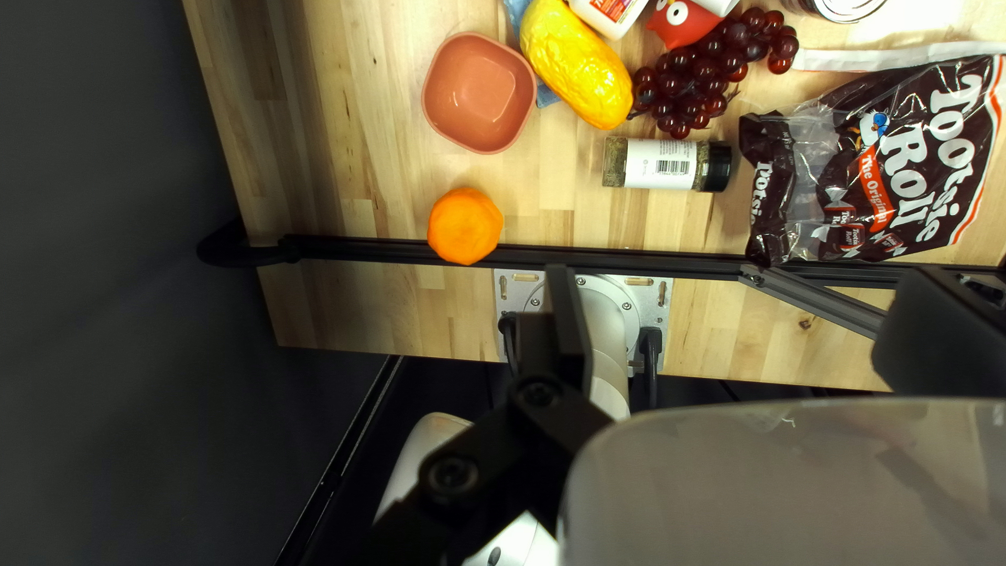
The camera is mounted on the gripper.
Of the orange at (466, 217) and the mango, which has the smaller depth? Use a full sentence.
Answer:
Between the orange at (466, 217) and the mango, the one more in the foreground is the mango.
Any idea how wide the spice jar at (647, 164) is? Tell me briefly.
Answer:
Width-wise, the spice jar at (647, 164) comes in at 4.1 centimeters.
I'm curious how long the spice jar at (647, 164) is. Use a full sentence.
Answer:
From one end to the other, the spice jar at (647, 164) is roughly 10.6 centimeters.
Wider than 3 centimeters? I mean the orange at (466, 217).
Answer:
yes
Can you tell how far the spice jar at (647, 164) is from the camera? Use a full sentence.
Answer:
The spice jar at (647, 164) appears at a camera distance of 47.3 centimeters.
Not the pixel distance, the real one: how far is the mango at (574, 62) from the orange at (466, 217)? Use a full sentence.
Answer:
Going straight from the mango at (574, 62) to the orange at (466, 217) covers 16.4 centimeters.
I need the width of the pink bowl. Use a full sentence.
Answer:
Side to side, the width of the pink bowl is about 9.5 centimeters.
